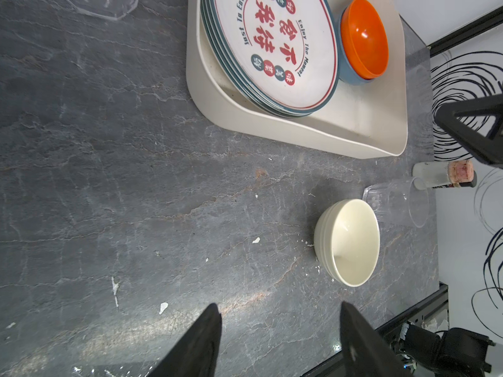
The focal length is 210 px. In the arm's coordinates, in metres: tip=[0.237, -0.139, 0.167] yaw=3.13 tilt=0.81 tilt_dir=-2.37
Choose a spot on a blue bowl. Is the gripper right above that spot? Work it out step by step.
Blue bowl: pixel (347, 73)
Spot straight below the gripper: (187, 253)
Error right in the picture: about 0.230 m
Error up in the picture: about 0.250 m
Picture right, in the arm's axes = (cos(yaw), sin(yaw)) = (cos(3.13), sin(3.13)) = (-1.000, 0.012)
Picture up, in the arm's axes = (-sin(yaw), cos(yaw)) = (-0.012, -1.000)
Move = error right * picture right + error up * picture up = 0.230 * (-1.000, 0.012) + 0.250 * (-0.012, -1.000) = (-0.233, -0.247) m
New position = tip + move = (0.237, -0.139) + (-0.233, -0.247) = (0.004, -0.386) m
Length of the move = sqrt((-0.233)^2 + (-0.247)^2) = 0.340 m
Lined up (within 0.02 m)? 0.340 >= 0.02, so no
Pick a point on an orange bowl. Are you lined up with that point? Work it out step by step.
Orange bowl: pixel (362, 28)
Spot straight below the gripper: (187, 253)
Error right in the picture: about 0.259 m
Error up in the picture: about 0.331 m
Picture right, in the arm's axes = (cos(yaw), sin(yaw)) = (cos(3.13), sin(3.13)) = (-1.000, 0.012)
Picture up, in the arm's axes = (-sin(yaw), cos(yaw)) = (-0.012, -1.000)
Move = error right * picture right + error up * picture up = 0.259 * (-1.000, 0.012) + 0.331 * (-0.012, -1.000) = (-0.263, -0.328) m
New position = tip + move = (0.237, -0.139) + (-0.263, -0.328) = (-0.026, -0.467) m
Length of the move = sqrt((-0.263)^2 + (-0.328)^2) = 0.420 m
Lined up (within 0.02 m)? 0.420 >= 0.02, so no
